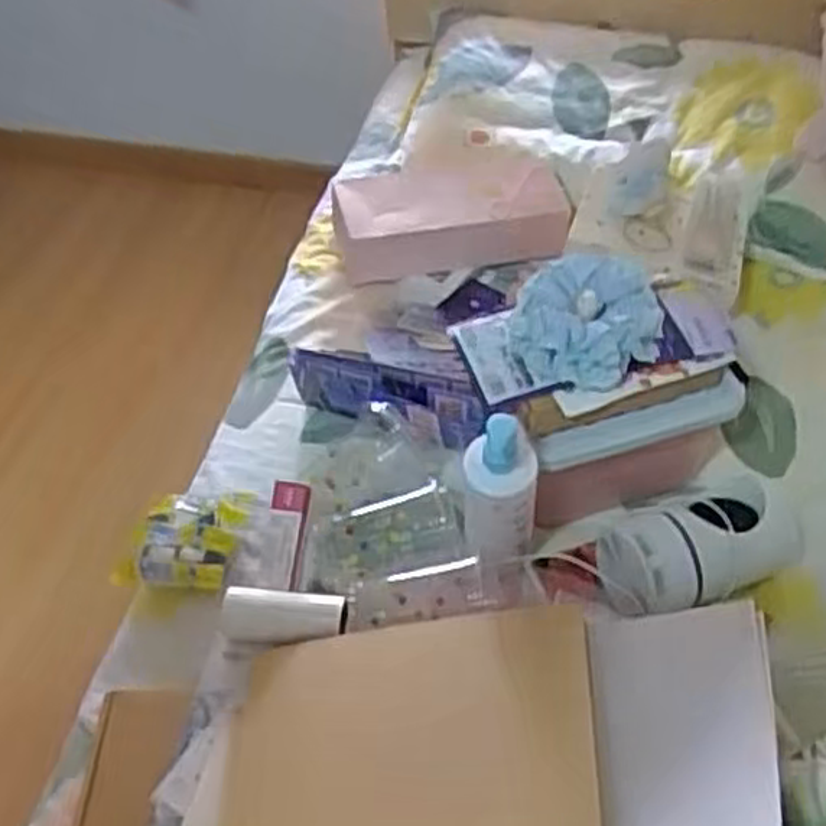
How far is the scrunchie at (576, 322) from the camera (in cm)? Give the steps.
Opposite edges: (507, 322), (663, 322)
Actual span ≈ 14.4 cm
Apparent span = 663 − 507 = 156 px
Focal length ≈ 980 px
Distance from the camera = focal length × actual span / apparent span = 980 × 14.4 / 156 = 90.5 cm
